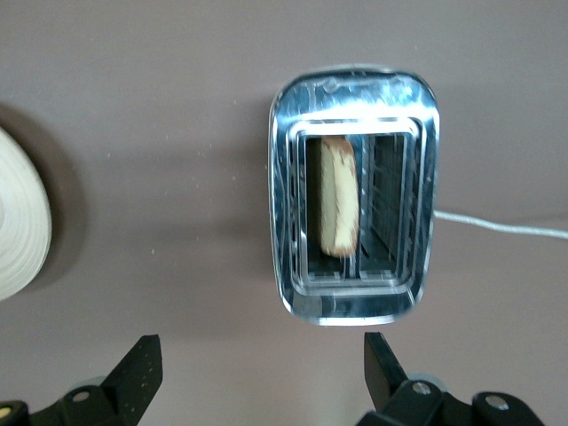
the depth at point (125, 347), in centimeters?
approximately 57.8 centimeters

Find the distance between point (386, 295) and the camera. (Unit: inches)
approximately 13.5 inches

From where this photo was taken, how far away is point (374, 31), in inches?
approximately 17.3 inches

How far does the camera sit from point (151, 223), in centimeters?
approximately 51.6 centimeters

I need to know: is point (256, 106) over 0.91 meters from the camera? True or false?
false

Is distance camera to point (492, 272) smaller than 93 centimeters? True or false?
true

